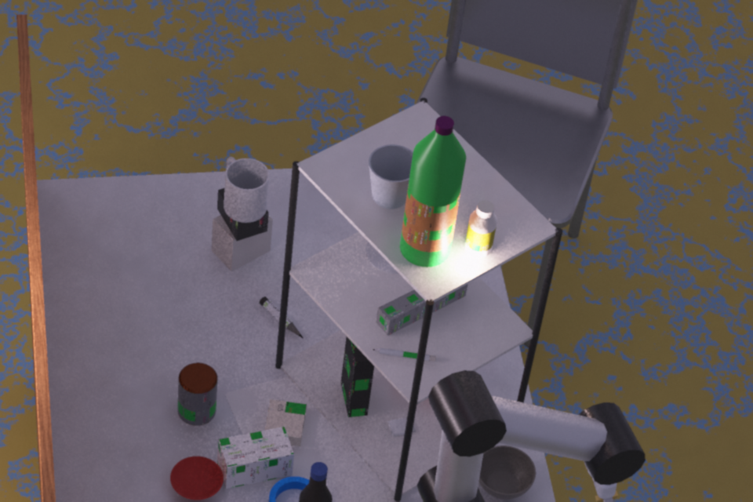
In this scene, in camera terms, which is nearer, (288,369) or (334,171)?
(334,171)

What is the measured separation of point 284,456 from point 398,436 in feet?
0.82

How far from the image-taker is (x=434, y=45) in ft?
19.67

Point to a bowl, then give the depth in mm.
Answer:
(507, 472), 4250 mm

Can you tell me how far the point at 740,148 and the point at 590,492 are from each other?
1.21m

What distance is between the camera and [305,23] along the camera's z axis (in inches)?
236.57

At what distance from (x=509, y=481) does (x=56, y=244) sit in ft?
3.46

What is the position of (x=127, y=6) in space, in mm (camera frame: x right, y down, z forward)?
(-671, -659, 5991)

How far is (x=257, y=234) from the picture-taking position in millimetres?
4462

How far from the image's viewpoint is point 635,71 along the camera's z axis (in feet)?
19.68

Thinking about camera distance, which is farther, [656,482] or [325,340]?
[656,482]

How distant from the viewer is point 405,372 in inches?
158.11

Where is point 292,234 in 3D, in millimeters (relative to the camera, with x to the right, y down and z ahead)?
(-153, -29, 4070)

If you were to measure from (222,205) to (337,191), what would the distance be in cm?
61.3

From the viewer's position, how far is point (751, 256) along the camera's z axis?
5.59m

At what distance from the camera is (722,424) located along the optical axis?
523.8 cm

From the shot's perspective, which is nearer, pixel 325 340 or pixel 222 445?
pixel 222 445

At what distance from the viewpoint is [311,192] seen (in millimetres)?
4685

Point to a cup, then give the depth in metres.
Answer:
(390, 175), 3.908 metres
